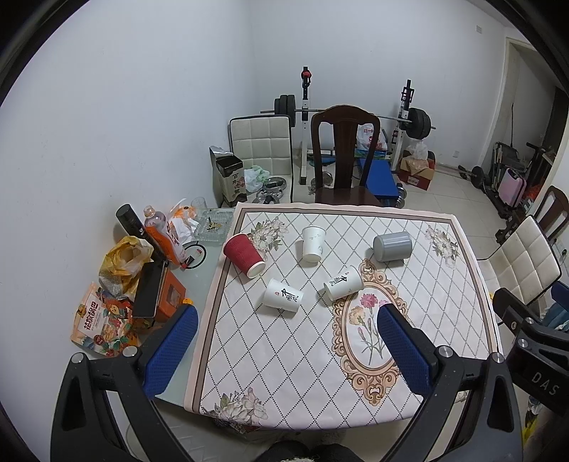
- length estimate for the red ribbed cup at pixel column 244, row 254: 4.9 inches
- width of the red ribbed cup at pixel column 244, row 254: 2.9 inches
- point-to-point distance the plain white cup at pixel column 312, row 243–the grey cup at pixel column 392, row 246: 8.8 inches
